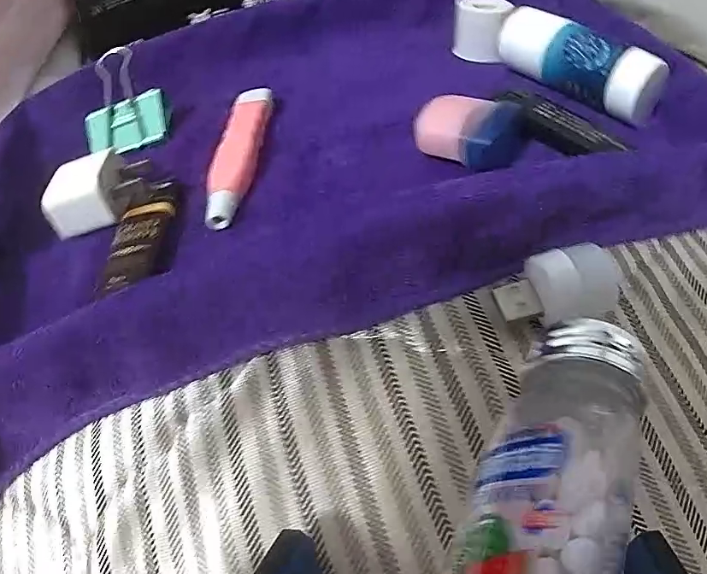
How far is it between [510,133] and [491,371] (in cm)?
9.5

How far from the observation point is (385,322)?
0.157 m

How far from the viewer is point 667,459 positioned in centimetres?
11.6

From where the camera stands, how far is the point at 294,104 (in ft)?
0.792

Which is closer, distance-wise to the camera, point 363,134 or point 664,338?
point 664,338

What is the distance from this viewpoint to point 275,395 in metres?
0.147

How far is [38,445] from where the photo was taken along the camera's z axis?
146mm

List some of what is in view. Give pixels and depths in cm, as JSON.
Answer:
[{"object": "eraser", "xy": [468, 129], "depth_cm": 18.2}, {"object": "white charger", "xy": [79, 198], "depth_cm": 18.8}, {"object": "white-and-blue bottle", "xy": [579, 61], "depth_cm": 20.3}, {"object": "purple towel", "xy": [352, 235], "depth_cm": 13.4}, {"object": "binder clip", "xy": [130, 117], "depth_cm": 23.4}, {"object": "small USB plug", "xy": [514, 302], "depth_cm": 14.4}]

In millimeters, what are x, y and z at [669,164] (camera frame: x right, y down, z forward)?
(96, -44, 143)

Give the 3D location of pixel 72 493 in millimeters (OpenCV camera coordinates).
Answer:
(-90, 56, 137)

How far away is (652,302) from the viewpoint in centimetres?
15.0

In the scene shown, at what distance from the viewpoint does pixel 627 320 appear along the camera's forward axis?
147 millimetres

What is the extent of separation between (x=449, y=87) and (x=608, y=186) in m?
0.121

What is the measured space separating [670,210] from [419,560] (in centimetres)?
14.0

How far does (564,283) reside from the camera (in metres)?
0.134

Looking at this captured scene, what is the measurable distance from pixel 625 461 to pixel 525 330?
6.2 cm

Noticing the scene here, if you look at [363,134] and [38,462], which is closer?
[38,462]

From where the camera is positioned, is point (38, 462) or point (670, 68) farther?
point (670, 68)
